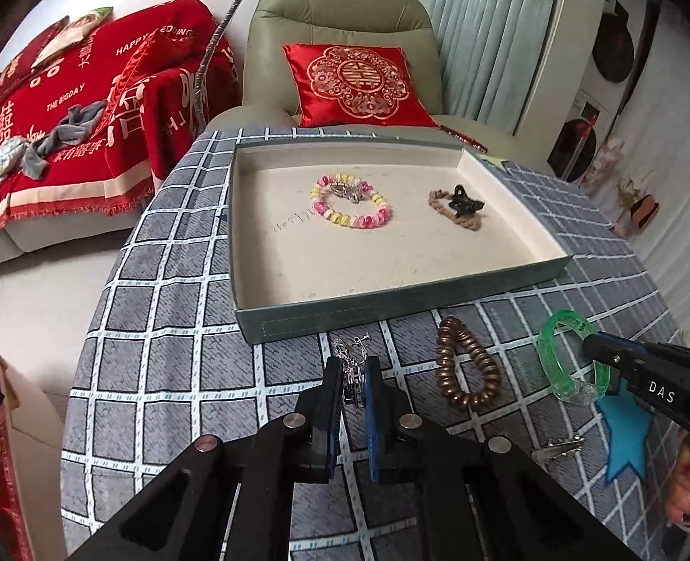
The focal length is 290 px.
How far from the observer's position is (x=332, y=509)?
0.105m

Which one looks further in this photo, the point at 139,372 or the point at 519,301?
the point at 519,301

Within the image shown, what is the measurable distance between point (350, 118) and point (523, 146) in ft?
1.884

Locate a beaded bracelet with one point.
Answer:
[351, 201]

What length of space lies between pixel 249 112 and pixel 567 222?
690 millimetres

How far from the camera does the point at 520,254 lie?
0.822ft

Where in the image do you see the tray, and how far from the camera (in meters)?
(397,308), 0.172 meters

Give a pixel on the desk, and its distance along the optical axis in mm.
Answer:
(188, 346), 154 mm

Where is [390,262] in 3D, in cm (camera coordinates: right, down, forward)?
(3.4, -1.3, 21.3)

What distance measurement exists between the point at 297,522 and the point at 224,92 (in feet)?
4.513

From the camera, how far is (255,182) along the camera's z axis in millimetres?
268

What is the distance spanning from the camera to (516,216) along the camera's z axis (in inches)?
10.95

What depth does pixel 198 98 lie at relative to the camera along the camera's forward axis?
1.713 ft

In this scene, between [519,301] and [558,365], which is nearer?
[558,365]

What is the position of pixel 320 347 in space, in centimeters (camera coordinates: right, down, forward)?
(-1.5, 3.9, 16.5)

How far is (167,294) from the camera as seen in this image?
174mm

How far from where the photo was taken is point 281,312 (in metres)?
0.142

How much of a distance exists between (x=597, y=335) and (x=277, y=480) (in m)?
0.231

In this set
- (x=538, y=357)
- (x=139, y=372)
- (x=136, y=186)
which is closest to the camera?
(x=139, y=372)

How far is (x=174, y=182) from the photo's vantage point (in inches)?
10.16
